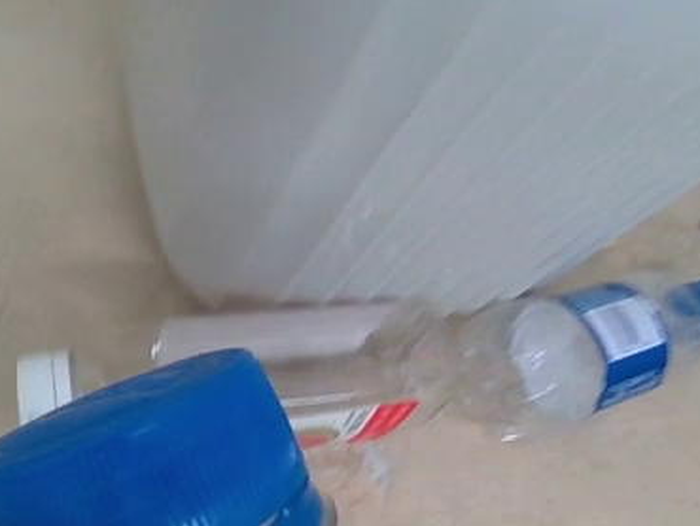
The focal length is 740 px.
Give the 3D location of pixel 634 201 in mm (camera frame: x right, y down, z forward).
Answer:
(99, -21, 265)

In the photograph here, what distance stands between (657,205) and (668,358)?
0.302 feet

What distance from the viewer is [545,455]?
1.141ft

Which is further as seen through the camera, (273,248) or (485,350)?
(485,350)

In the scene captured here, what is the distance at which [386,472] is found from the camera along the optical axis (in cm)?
31.7

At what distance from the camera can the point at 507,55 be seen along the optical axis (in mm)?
165

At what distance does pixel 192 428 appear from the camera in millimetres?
60

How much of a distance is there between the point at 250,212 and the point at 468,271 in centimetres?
9.9

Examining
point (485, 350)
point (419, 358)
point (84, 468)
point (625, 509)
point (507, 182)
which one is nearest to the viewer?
point (84, 468)

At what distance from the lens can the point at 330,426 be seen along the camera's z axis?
0.271 m

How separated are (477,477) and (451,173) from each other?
0.173 meters

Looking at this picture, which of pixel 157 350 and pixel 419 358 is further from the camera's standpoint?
pixel 419 358

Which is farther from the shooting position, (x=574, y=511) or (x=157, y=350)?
(x=574, y=511)

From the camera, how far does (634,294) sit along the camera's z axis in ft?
1.115

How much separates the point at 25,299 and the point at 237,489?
27.2 centimetres

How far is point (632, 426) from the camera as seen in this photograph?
1.222 ft

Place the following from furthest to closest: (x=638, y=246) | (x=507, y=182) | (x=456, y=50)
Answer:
1. (x=638, y=246)
2. (x=507, y=182)
3. (x=456, y=50)

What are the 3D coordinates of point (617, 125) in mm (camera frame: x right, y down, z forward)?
(72, -36, 205)

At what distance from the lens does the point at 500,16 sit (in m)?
0.152

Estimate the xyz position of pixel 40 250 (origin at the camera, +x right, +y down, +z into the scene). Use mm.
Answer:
(-134, -5, 313)

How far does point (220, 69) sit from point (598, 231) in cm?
16.1

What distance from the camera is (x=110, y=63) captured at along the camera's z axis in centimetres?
37.3

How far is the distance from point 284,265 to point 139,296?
9.4cm
